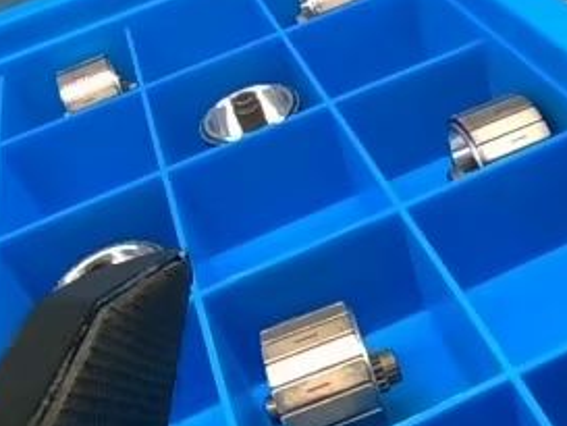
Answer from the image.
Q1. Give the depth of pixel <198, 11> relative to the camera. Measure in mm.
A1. 316 mm.

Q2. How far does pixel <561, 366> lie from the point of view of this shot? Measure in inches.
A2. 5.9 in.

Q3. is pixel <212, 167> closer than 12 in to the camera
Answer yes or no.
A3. Yes.

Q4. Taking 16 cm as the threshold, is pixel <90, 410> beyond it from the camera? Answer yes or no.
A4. No.

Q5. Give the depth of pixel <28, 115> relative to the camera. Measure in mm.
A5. 315 mm.

